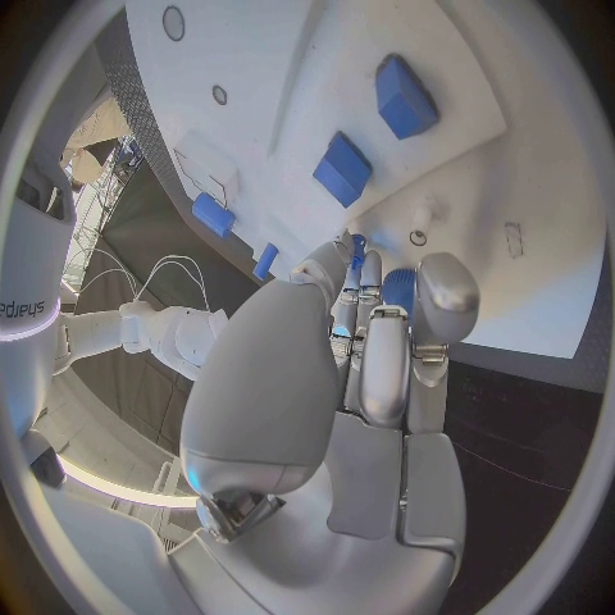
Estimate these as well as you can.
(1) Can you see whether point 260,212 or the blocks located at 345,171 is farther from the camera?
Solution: point 260,212
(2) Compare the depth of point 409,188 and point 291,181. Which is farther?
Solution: point 291,181
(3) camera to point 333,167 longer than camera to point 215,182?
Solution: no
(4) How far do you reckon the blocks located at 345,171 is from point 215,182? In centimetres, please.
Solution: ~12.7 cm
